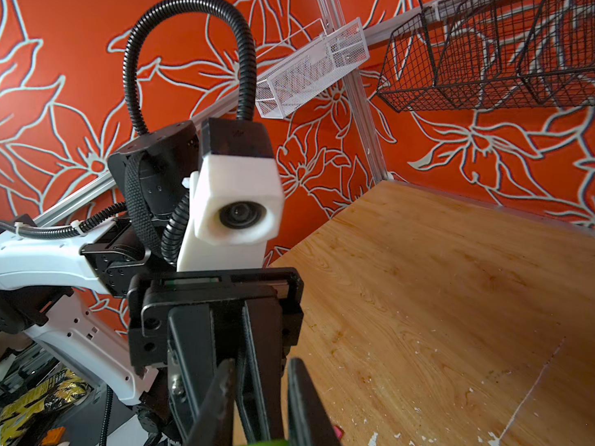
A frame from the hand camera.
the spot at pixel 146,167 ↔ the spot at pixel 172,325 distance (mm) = 103
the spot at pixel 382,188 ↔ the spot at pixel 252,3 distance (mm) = 586
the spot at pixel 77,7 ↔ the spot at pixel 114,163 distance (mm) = 559
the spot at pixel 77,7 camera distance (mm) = 490
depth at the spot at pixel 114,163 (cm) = 19.0
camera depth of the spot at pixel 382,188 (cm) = 88.3
